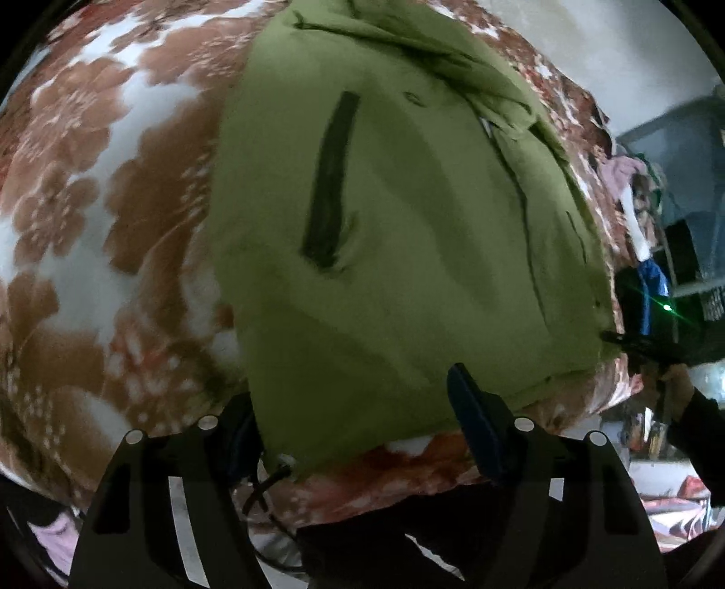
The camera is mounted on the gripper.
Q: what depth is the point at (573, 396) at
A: Around 272 millimetres
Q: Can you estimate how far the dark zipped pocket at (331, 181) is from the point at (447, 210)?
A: Around 106 millimetres
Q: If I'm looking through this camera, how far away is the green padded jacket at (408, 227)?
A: Around 196 millimetres
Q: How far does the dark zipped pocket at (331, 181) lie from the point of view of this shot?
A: Around 167 millimetres
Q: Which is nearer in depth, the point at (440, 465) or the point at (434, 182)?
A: The point at (440, 465)
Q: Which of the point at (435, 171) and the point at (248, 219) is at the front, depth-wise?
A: The point at (248, 219)
